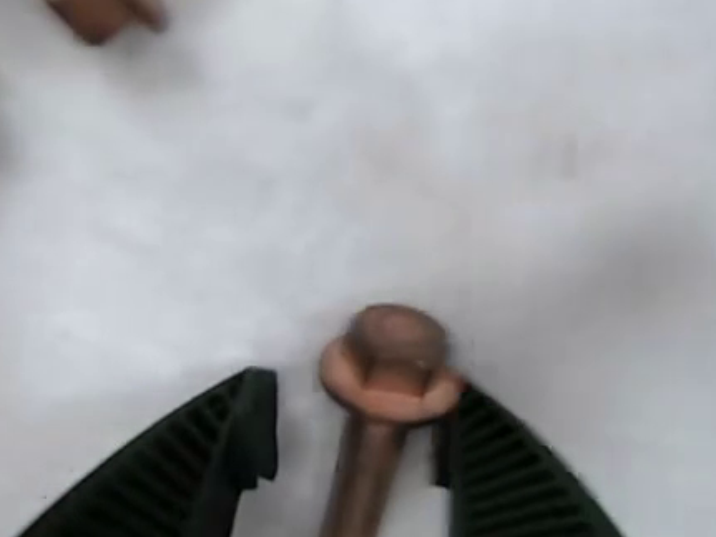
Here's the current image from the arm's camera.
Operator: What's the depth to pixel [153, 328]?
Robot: 0.114 m
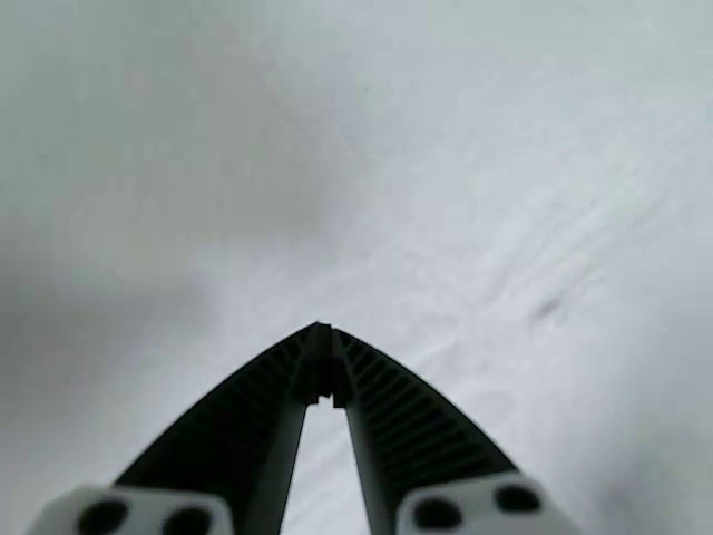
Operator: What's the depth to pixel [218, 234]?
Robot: 0.159 m
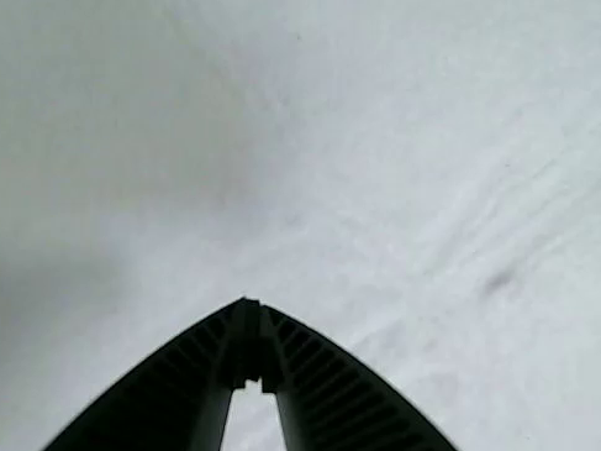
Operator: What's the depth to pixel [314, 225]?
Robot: 0.166 m
